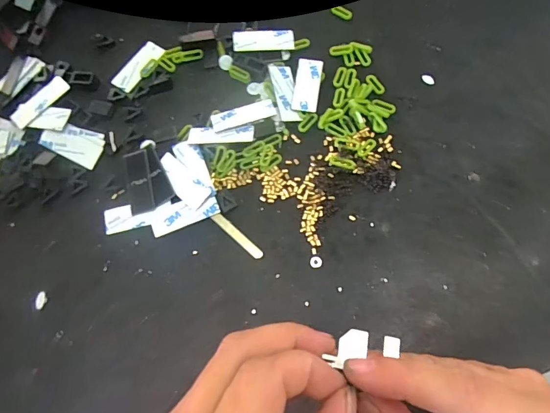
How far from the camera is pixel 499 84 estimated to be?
0.989ft

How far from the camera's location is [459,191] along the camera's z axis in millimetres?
280

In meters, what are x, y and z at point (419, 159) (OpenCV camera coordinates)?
(0.111, -0.036, 0.289)

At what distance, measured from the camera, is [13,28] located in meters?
0.328

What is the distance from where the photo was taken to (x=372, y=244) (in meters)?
0.272

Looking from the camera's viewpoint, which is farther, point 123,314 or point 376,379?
point 123,314

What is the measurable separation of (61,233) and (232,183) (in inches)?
5.33

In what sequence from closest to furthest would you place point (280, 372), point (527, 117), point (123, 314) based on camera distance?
point (280, 372) → point (123, 314) → point (527, 117)

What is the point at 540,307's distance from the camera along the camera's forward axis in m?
0.252

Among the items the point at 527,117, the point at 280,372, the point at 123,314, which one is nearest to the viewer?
the point at 280,372

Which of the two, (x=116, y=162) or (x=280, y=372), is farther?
(x=116, y=162)

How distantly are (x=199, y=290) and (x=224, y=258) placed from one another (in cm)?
2.9

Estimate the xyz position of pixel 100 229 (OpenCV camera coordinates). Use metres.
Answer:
(-0.133, 0.018, 0.283)

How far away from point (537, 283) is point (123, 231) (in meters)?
0.299

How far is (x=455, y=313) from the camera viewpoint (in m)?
0.254

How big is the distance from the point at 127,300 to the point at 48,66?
0.214 meters

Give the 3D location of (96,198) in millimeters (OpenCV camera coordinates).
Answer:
(-139, -6, 290)

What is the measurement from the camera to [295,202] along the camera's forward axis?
0.283 metres

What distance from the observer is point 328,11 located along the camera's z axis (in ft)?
1.093

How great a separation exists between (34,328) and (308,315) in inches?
7.66

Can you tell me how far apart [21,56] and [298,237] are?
29.1cm

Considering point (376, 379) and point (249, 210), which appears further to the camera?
point (249, 210)

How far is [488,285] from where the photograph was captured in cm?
25.9
